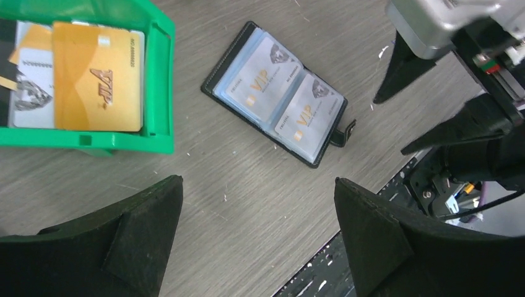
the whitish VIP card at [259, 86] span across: 53 mm
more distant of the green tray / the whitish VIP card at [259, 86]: The whitish VIP card
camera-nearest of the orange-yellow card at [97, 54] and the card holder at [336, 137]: The orange-yellow card
